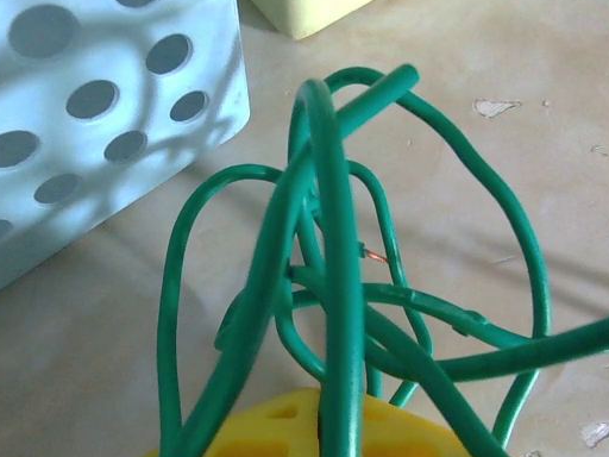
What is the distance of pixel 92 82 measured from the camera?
0.07 m

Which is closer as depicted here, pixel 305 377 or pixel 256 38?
pixel 305 377

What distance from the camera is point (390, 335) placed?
0.211ft

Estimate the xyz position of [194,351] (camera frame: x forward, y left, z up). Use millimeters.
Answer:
(101, 24, -27)

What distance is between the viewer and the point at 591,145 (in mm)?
118

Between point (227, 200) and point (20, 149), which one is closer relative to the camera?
point (20, 149)

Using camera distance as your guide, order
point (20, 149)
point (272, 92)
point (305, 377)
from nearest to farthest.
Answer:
point (20, 149) < point (305, 377) < point (272, 92)

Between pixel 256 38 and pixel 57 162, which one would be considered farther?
pixel 256 38

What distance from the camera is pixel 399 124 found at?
0.12 m

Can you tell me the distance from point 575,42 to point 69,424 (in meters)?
0.16

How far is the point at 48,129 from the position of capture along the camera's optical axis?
0.248 ft

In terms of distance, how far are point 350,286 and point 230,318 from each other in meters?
0.06

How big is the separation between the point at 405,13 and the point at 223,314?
9.8 centimetres

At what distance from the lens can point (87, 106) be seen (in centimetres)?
7.7

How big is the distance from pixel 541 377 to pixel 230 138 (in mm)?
91

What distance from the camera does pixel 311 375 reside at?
9.8 cm

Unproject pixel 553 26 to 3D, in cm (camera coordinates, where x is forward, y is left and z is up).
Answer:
(13.1, -7.1, 5.8)

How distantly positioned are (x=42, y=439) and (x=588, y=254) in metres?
0.13

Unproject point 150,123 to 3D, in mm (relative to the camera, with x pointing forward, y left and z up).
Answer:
(91, 29, 20)

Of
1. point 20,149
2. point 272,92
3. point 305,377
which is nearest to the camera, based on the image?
point 20,149

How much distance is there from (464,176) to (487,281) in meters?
0.03

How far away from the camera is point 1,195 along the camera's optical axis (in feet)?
0.26

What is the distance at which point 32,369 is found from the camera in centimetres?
10.0
